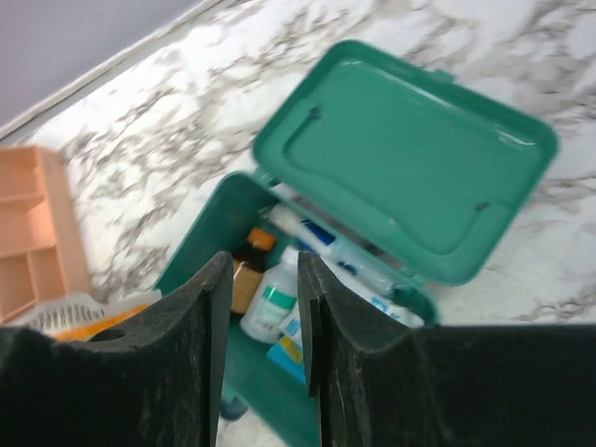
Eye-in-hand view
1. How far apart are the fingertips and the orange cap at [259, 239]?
0.272 meters
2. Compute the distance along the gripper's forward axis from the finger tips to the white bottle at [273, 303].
0.099 meters
